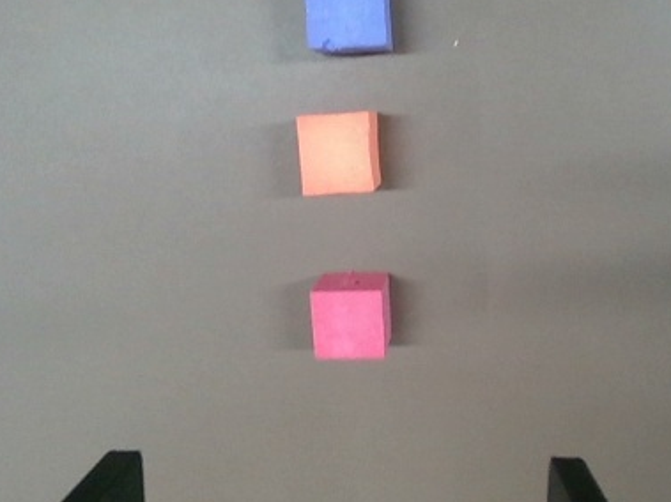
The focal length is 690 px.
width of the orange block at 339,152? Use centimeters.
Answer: Roughly 6.3 cm.
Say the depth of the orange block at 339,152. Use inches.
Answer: Its depth is about 21.3 in.
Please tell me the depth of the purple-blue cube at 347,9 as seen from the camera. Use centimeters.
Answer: The camera is 52.2 cm from the purple-blue cube at 347,9.
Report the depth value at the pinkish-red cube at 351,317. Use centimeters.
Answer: The pinkish-red cube at 351,317 sits about 56.9 cm away.
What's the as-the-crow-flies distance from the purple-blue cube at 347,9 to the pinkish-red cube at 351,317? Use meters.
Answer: About 0.244 m apart.
